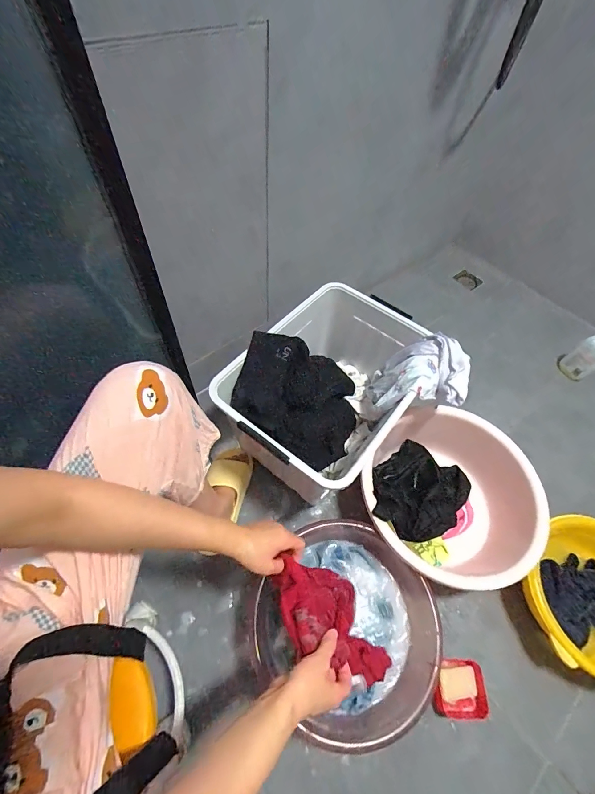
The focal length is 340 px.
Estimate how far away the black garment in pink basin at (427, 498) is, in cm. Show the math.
Opposite edges: (372, 469), (457, 520)
Actual span ≈ 22.8 cm
Span in the image = sqrt((457 - 372)^2 + (520 - 469)^2) = 99 px
Distance from the camera = focal length * actual span / span in the image = 340 * 22.8 / 99 = 78.3 cm
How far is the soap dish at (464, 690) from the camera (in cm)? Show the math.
Opposite edges: (460, 658), (460, 721)
Actual span ≈ 12.2 cm
Span in the image = 721 - 658 = 63 px
Distance from the camera = focal length * actual span / span in the image = 340 * 12.2 / 63 = 65.8 cm
